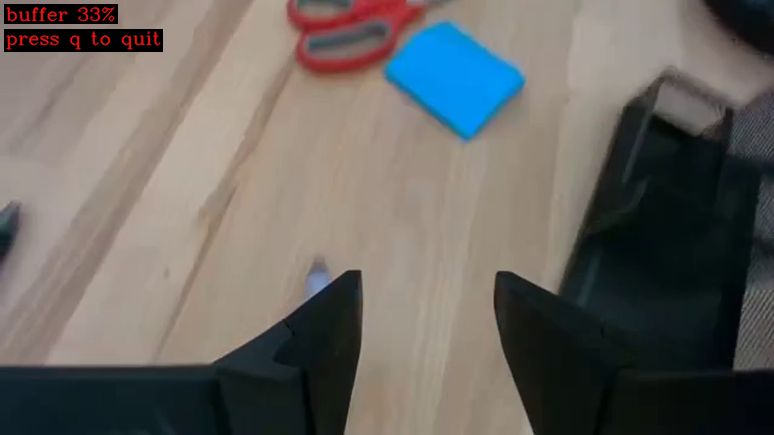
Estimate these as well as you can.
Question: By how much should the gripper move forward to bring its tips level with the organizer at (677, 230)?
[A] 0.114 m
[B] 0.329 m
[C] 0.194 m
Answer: A

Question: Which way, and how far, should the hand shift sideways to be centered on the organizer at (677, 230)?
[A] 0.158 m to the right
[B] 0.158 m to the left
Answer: A

